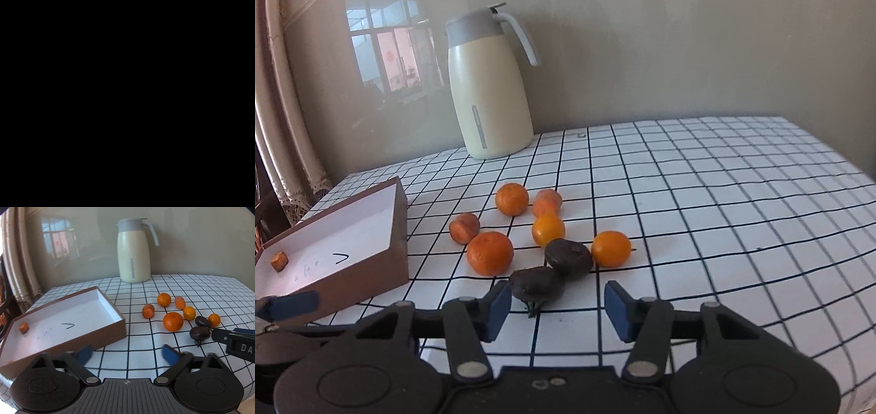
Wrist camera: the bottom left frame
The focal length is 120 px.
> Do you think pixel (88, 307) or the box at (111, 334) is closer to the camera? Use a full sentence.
Between pixel (88, 307) and the box at (111, 334), the one that comes first in depth is the box at (111, 334).
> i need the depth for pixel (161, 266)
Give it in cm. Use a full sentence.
The range from the camera to pixel (161, 266) is 52.4 cm.
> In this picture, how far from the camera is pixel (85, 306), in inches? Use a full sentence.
From where the picture was taken, pixel (85, 306) is about 13.7 in away.
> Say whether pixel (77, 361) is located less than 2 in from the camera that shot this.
no
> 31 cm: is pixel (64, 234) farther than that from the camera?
yes
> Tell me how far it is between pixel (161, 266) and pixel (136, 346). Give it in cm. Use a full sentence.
The direct distance between pixel (161, 266) and pixel (136, 346) works out to 45.5 cm.
